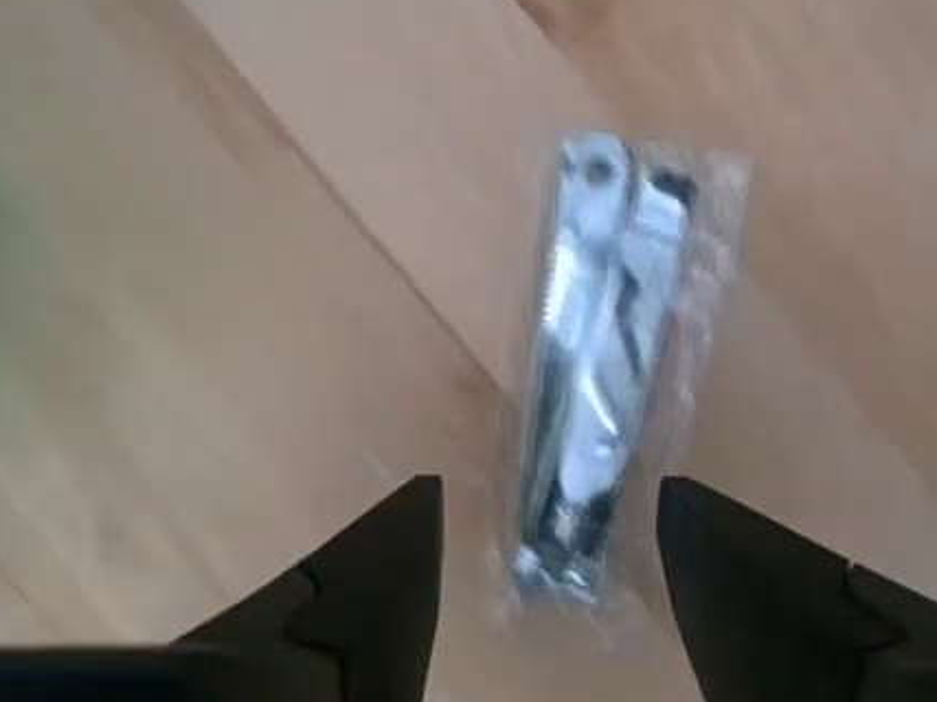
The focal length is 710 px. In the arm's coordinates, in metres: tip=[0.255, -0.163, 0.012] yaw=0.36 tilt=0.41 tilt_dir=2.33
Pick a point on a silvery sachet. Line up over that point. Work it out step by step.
Silvery sachet: pixel (606, 338)
Going straight down, the gripper lands at: (562, 504)
Offset right in the image ≈ 0.008 m
Offset up in the image ≈ 0.028 m
Image right, in the arm's axes = (cos(yaw), sin(yaw)) = (cos(0.36), sin(0.36)) = (0.936, 0.352)
Image up, in the arm's axes = (-sin(yaw), cos(yaw)) = (-0.352, 0.936)
Move = offset right × image right + offset up × image up = 0.008 × (0.936, 0.352) + 0.028 × (-0.352, 0.936) = (-0.002, 0.029) m
Goal = tip + move = (0.255, -0.163) + (-0.002, 0.029) = (0.253, -0.134) m
Length of the move = √((-0.002)² + 0.029²) = 0.029 m
Lined up before the move (within 0.02 m)? 0.029 ≥ 0.02, so no
